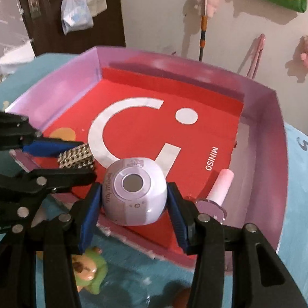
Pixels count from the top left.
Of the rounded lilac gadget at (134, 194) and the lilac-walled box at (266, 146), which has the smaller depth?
the rounded lilac gadget
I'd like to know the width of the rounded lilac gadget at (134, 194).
4 cm
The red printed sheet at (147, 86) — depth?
26 cm
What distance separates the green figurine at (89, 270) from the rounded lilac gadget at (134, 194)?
8 cm
